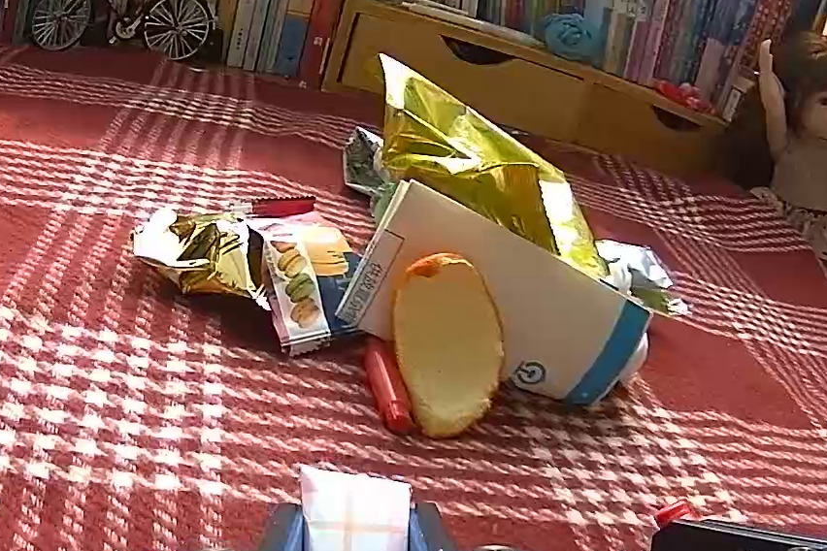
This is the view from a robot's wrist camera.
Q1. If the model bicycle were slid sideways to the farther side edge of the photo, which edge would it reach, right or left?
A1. right

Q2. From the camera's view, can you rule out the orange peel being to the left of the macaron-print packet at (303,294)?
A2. yes

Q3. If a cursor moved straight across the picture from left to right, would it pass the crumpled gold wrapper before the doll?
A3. yes

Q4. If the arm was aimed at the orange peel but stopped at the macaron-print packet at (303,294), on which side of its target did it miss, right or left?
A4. left

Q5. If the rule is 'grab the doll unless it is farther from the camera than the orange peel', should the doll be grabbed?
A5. no

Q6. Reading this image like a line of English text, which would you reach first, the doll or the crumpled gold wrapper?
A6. the crumpled gold wrapper

